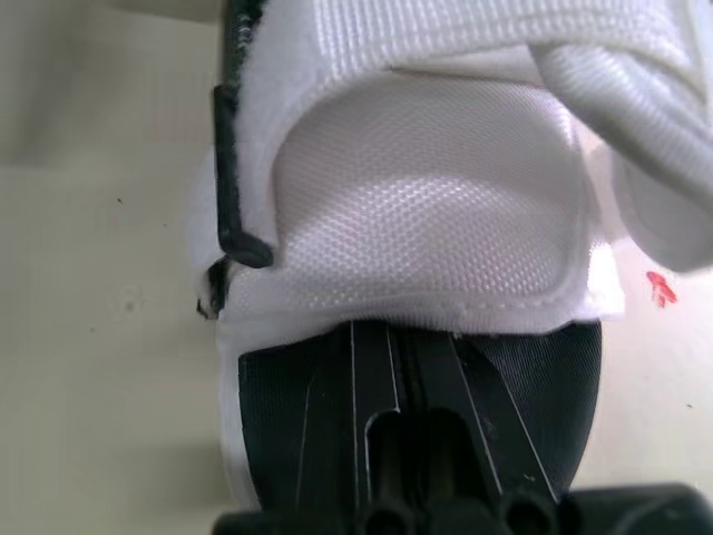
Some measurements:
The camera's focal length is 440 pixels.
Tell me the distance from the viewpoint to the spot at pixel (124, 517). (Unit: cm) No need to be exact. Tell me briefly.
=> In this image, the depth of the spot at pixel (124, 517) is roughly 10 cm.
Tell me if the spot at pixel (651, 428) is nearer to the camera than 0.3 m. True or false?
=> true
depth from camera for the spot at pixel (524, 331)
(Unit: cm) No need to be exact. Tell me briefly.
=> The camera sees the spot at pixel (524, 331) at a depth of 8 cm.
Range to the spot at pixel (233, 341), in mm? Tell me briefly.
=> The z-distance from the camera to the spot at pixel (233, 341) is 91 mm.
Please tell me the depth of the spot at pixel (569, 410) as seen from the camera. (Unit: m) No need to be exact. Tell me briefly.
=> The estimated depth of the spot at pixel (569, 410) from the camera is 0.09 m.
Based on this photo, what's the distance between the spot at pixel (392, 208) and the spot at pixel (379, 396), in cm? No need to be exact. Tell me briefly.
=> Straight-line distance, the spot at pixel (392, 208) to the spot at pixel (379, 396): 3 cm.
